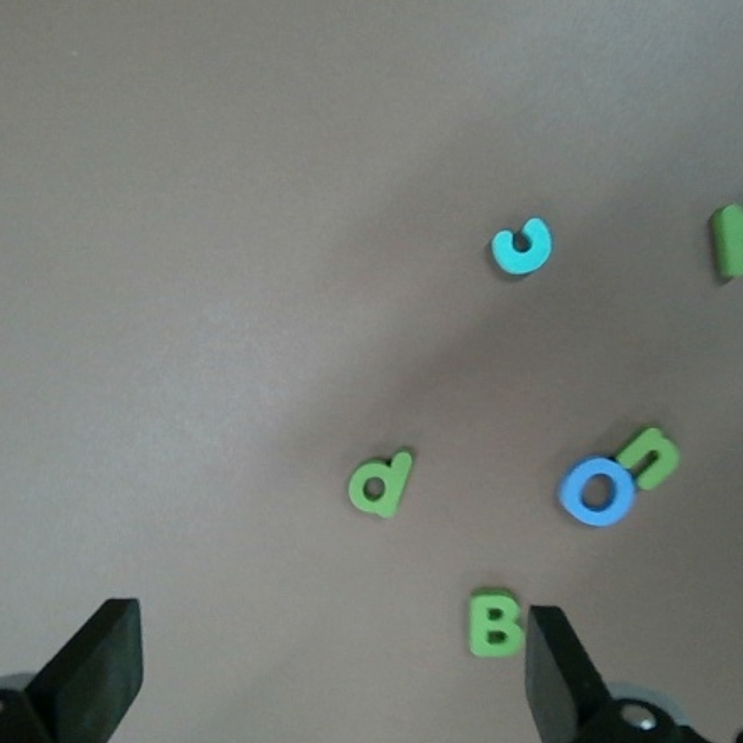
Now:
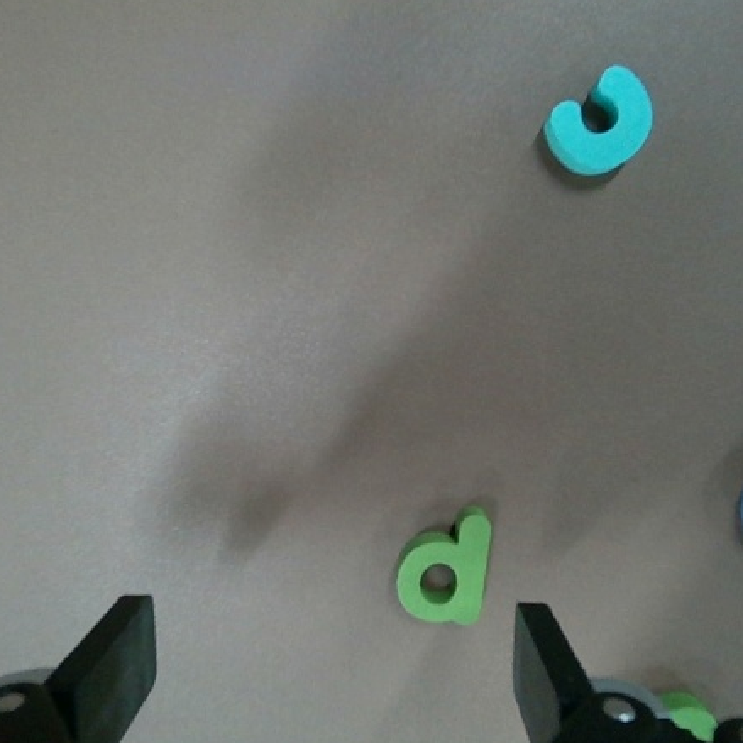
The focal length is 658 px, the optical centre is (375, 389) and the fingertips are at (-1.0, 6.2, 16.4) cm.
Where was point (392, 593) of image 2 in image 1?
[344, 490]
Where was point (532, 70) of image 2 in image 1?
[493, 207]
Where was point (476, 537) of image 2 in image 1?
[402, 467]
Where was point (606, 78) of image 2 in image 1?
[530, 223]
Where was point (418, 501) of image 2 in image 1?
[372, 439]
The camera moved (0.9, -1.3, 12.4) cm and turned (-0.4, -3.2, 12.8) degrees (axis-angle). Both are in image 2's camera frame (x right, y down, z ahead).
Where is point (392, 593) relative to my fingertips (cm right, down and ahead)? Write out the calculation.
Match in image 1: (344, 490)
Lens distortion: small
Corrected for the turn = (344, 490) rotated by (0.4, 3.2, -12.8) degrees = (403, 486)
Disparity in y = 486 − 593 = -107 px
Pixels from centre = 486 − 389 = 97 px
Depth = (focal length × move down − pixels from centre × move ahead) / disparity = (658 × (-1.3) − 97 × 12.4) / (-107) = (-855.4 − 1202.8) / (-107) = -2058.2 / (-107) = 19.2 cm
Right of the camera = (x − centre x) × depth / focal length = (392 − 375) × 19.2 / 658 = 0.5 cm
Down from the camera = (y − centre y) × depth / focal length = (593 − 389) × 19.2 / 658 = 6.0 cm
From the fingertips = (right, down, depth) − fingertips = (0.5, 6.0, 19.2) − (-1.0, 6.2, 16.4) = (1.5, -0.2, 2.8) cm
Between the fingers? no
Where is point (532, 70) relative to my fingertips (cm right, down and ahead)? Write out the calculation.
Match in image 1: (493, 207)
Lens distortion: small
Corrected for the turn = (493, 207) rotated by (0.4, 3.2, -12.8) degrees = (487, 174)
Disparity in y = 174 − 70 = 104 px
Pixels from centre = 174 − 389 = -215 px
Depth = (focal length × move down − pixels from centre × move ahead) / disparity = (658 × (-1.3) − (-215) × 12.4) / 104 = (-855.4 − (-2666)) / 104 = 1810.6 / 104 = 17.4 cm
Right of the camera = (x − centre x) × depth / focal length = (532 − 375) × 17.4 / 658 = 4.2 cm
Down from the camera = (y − centre y) × depth / focal length = (70 − 389) × 17.4 / 658 = -8.4 cm
From the fingertips = (right, down, depth) − fingertips = (4.2, -8.4, 17.4) − (-1.0, 6.2, 16.4) = (5.2, -14.6, 1.0) cm
Between the fingers? no
